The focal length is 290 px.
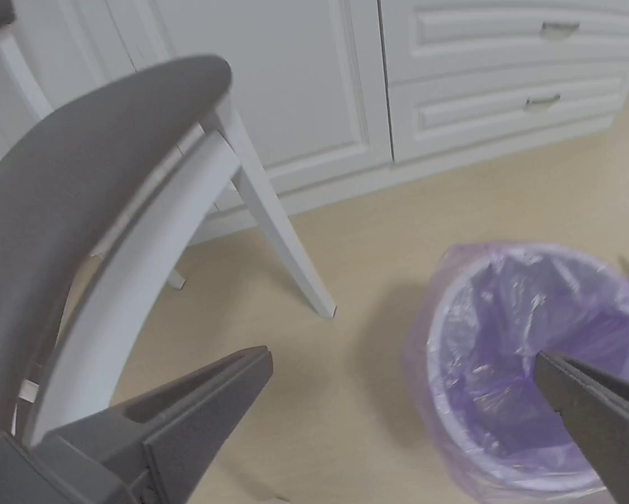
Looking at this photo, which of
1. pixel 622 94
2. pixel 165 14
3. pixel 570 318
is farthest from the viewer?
pixel 622 94

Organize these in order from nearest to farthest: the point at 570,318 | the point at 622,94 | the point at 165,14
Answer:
the point at 570,318 → the point at 165,14 → the point at 622,94

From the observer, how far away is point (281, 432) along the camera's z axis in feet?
1.46

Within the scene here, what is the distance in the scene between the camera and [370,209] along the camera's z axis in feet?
2.15

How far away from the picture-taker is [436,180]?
0.65 metres

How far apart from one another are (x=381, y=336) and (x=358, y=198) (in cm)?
33.8

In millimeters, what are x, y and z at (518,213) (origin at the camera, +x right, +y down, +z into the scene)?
(443, -78, 525)

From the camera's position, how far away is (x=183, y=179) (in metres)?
0.21

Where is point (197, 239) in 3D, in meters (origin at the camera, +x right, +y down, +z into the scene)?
(-0.295, -0.026, 0.738)

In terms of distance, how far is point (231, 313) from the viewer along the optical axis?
60.4 cm

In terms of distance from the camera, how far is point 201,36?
37.0 cm

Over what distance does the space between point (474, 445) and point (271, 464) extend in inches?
14.20

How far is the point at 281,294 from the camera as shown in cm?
59.5

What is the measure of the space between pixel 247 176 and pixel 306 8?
297 millimetres

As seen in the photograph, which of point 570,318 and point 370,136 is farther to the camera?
point 370,136

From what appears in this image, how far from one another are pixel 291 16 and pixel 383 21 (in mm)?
147

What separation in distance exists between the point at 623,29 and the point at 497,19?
16.66 inches

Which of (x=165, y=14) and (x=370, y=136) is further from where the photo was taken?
(x=370, y=136)

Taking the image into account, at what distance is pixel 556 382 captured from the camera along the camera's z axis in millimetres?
64

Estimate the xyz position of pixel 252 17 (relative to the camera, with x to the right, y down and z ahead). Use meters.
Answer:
(-0.115, -0.336, 0.356)

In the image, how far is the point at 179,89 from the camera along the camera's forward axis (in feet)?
0.57

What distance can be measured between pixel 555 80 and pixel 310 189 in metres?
0.64
